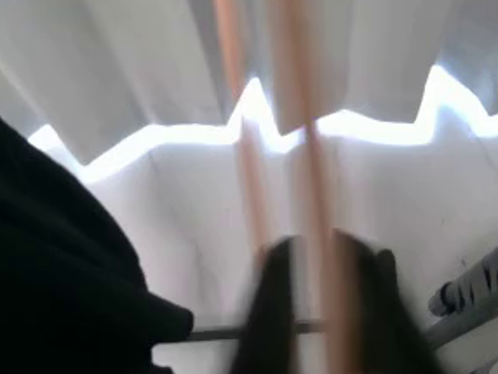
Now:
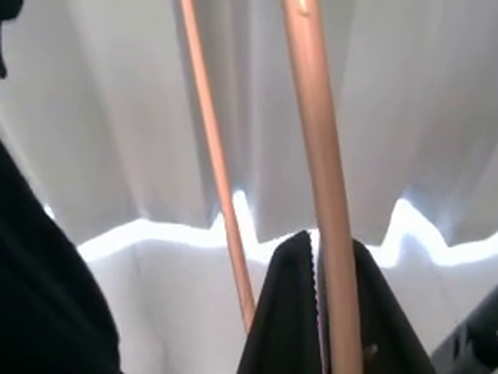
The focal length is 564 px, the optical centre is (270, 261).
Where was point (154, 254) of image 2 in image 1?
[171, 158]
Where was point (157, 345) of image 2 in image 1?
[190, 252]
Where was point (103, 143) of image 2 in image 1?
[96, 45]
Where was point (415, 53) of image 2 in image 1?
out of view
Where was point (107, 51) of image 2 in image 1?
out of view
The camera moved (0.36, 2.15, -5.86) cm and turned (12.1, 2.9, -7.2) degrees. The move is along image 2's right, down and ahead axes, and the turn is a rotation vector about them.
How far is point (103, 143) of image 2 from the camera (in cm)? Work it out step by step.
Match in image 1: (96, 45)
Lens distortion: small
Corrected for the turn = (96, 45) rotated by (-12.1, -2.9, 7.2) degrees = (96, 150)
Disparity in x = 96 - 103 = -7 px, too small to triangulate
Estimated depth ≈ 98.1 cm
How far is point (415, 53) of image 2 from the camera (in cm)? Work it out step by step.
Match in image 1: out of view, so can't triangulate
Estimated depth ≈ 75.2 cm
